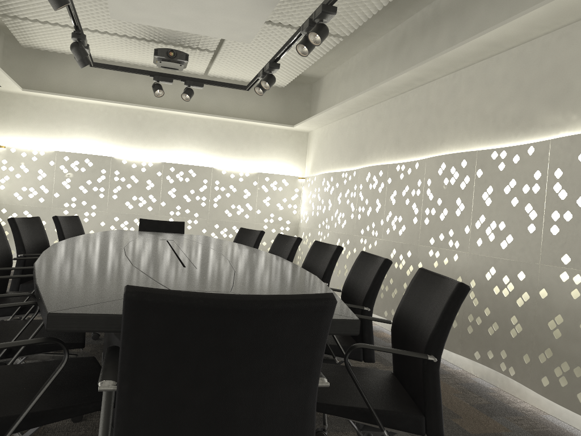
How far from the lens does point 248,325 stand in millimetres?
953

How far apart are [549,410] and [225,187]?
4533 millimetres

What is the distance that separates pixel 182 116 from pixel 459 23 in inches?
146

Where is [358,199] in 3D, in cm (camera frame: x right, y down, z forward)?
(66, -18, 487)

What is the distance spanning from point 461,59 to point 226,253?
78.7 inches

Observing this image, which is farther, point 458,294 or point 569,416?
point 569,416

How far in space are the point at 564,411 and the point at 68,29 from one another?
4994 millimetres

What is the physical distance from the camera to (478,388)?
2891mm

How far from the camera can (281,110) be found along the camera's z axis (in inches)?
262

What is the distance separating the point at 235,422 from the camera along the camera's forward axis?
1001mm

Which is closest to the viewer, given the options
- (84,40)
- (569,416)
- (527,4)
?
(569,416)

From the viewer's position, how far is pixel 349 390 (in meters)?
1.53

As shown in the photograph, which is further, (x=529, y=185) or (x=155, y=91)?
(x=155, y=91)

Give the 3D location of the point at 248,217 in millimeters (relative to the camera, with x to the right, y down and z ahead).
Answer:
(-538, -4, 6407)

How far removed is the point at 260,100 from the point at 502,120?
13.0 feet

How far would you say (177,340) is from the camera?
941 millimetres

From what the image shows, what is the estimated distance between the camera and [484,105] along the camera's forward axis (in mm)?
3264

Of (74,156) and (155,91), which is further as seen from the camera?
(74,156)

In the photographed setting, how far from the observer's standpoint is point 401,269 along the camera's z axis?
3.96m

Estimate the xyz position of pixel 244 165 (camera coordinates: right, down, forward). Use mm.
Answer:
(-593, -681, 6528)

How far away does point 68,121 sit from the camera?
5916 mm

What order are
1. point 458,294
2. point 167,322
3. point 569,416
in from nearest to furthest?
point 167,322
point 458,294
point 569,416

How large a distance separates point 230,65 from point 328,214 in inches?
77.7
